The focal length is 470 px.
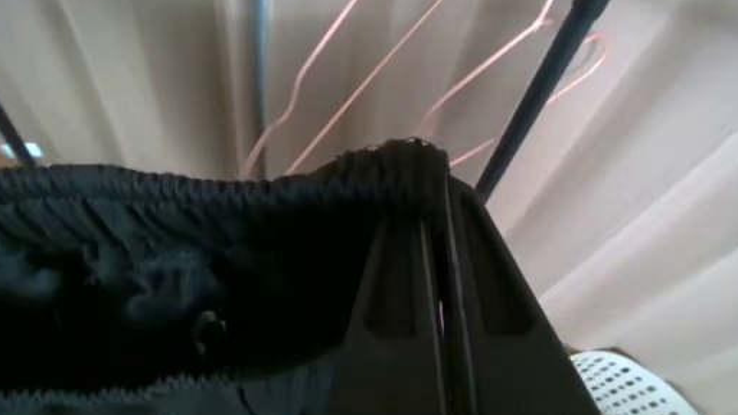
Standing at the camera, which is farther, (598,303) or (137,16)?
(598,303)

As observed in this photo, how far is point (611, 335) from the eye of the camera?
99.7cm

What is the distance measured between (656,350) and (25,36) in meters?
1.51

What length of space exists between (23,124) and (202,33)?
2.745ft

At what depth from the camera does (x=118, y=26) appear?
0.87 meters

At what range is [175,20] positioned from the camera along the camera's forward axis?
2.577 ft

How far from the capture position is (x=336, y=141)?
2.980ft

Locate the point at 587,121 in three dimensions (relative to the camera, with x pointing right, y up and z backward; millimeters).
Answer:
(326, 127, -683)

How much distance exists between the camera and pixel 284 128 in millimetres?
844

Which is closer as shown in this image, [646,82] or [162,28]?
[646,82]

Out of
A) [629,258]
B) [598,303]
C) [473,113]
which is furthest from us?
[598,303]

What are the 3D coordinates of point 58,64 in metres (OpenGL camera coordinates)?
(-0.678, 0.314, -1.070)

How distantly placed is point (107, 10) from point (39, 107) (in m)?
0.47

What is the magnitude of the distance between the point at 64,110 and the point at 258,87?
683mm

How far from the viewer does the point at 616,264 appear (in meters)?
0.84

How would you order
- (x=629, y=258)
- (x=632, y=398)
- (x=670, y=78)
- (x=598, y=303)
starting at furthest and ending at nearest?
(x=632, y=398), (x=598, y=303), (x=629, y=258), (x=670, y=78)

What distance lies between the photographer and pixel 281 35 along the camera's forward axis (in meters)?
0.68

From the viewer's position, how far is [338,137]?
0.90m

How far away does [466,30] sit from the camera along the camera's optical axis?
2.068 ft

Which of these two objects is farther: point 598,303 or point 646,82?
point 598,303

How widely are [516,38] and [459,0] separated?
0.09 m

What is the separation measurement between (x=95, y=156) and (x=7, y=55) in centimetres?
33.8

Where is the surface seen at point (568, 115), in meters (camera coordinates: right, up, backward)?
(0.292, 0.133, -0.672)
